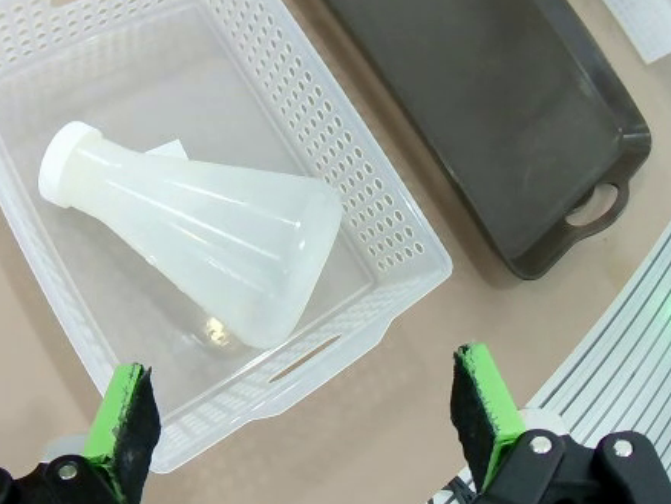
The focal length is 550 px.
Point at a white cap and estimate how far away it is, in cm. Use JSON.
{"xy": [71, 137], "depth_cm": 30.5}
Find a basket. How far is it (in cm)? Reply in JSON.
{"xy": [186, 52], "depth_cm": 39.9}
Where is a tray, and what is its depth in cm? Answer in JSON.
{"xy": [492, 68], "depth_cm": 48.6}
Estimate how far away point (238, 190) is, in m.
0.296
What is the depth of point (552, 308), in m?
0.440
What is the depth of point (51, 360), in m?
0.319
